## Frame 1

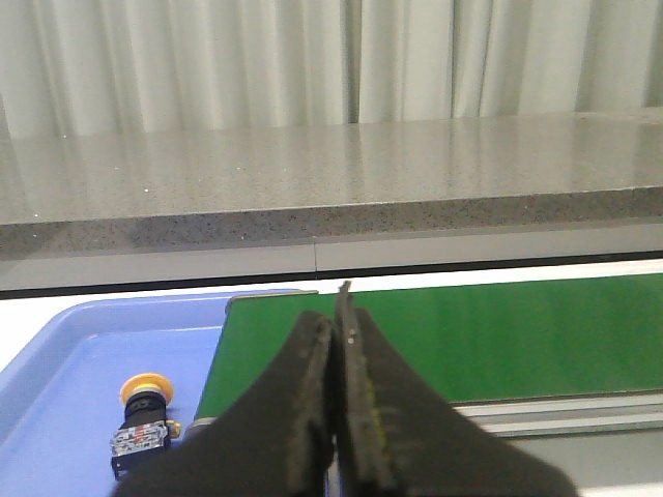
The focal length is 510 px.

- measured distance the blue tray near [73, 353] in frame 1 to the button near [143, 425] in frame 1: 18.3 cm
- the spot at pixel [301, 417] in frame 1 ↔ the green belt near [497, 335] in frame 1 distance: 32.3 cm
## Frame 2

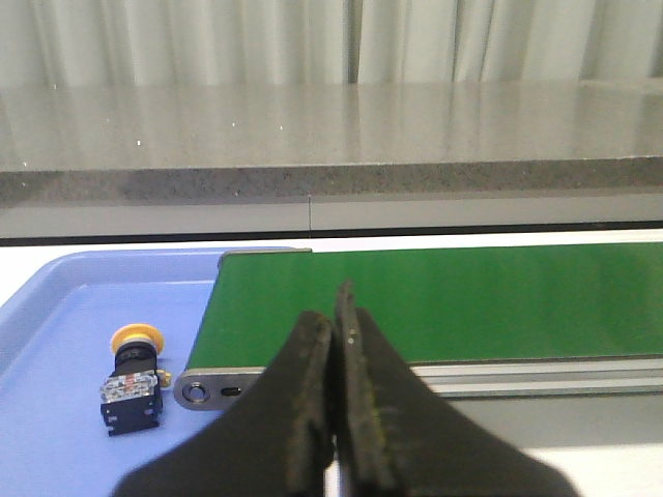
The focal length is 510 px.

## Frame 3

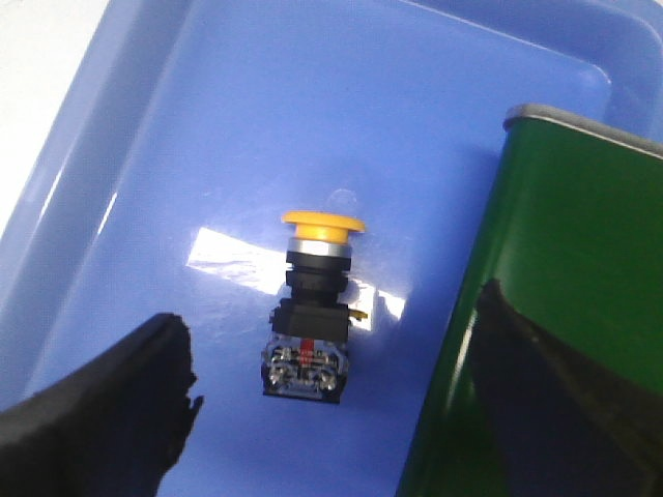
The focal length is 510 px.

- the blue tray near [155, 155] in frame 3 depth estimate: 25.2 cm
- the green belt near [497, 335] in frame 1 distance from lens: 36.9 cm
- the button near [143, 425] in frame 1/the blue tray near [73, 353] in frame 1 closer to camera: The button
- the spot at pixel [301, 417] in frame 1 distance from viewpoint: 7.5 cm
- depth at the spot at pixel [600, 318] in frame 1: 38.2 cm
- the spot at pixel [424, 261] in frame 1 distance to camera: 63.0 cm
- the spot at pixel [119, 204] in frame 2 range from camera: 59.7 cm
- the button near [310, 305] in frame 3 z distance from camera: 21.5 cm
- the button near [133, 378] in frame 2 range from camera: 34.6 cm
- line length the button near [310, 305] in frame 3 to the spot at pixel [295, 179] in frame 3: 6.8 cm
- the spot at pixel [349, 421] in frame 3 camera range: 23.5 cm
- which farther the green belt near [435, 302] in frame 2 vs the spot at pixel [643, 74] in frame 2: The spot at pixel [643, 74] in frame 2
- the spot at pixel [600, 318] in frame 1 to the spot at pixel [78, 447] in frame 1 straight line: 39.7 cm
